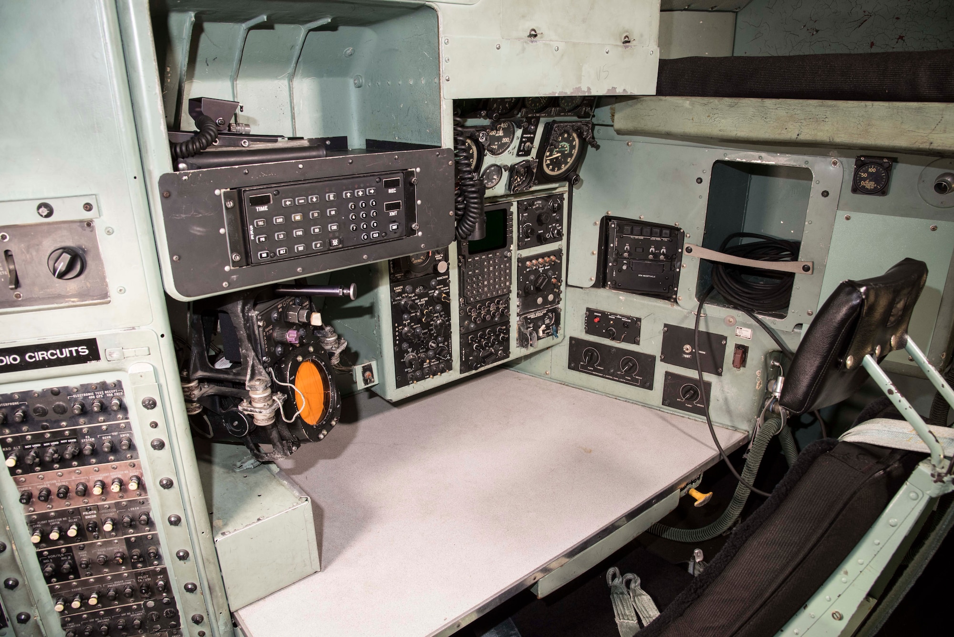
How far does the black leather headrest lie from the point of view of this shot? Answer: 103cm
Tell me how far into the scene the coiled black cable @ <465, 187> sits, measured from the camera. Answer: 144cm
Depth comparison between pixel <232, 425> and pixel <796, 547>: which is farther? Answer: Pixel <232, 425>
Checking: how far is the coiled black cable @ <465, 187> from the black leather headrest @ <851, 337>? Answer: 68cm
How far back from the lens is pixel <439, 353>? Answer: 163cm
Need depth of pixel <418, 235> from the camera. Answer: 124cm
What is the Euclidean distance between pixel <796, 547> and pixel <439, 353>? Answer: 79cm
